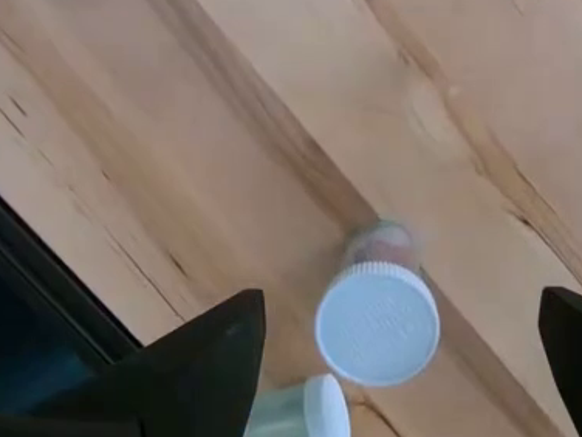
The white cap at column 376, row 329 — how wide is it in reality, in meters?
0.026 meters wide.
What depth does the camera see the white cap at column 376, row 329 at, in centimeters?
Its depth is about 10.6 centimeters.
